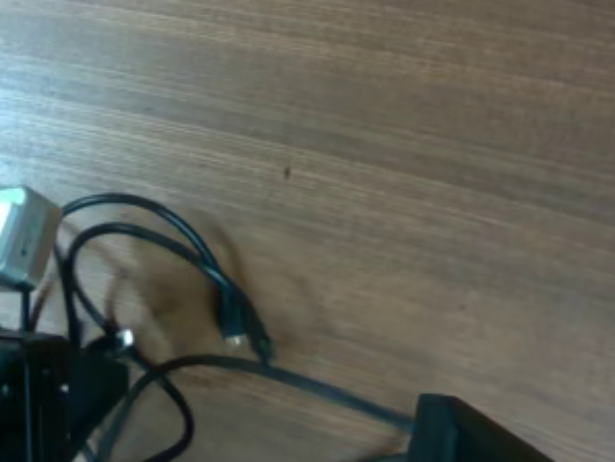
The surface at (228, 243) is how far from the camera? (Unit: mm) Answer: 399 mm.
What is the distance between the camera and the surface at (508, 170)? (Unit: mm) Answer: 393 mm.
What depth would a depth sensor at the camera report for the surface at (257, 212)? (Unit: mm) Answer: 399 mm.
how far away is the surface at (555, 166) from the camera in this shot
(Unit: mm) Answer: 392 mm.
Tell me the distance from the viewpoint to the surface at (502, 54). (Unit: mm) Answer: 396 mm.
